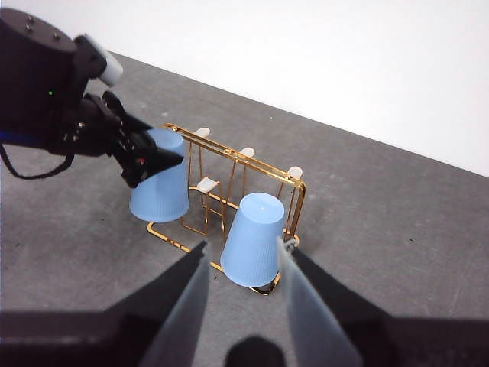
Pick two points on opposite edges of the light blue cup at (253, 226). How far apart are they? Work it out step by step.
Physical size ~ 12.5 cm
Endpoints: (246, 286), (257, 193)
Apparent size = sqrt((257 - 246)**2 + (286 - 193)**2) = 94 px
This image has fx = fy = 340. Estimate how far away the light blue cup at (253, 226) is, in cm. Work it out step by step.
Distance = focal length * physical size / apparent size = 340 * 12.5 / 94 = 45.2 cm
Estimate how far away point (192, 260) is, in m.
0.109
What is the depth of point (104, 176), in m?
0.631
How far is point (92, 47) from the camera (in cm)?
31.4
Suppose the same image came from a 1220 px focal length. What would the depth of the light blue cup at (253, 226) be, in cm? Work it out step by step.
Distance = focal length * physical size / apparent size = 1220 * 12.5 / 94 = 162.2 cm
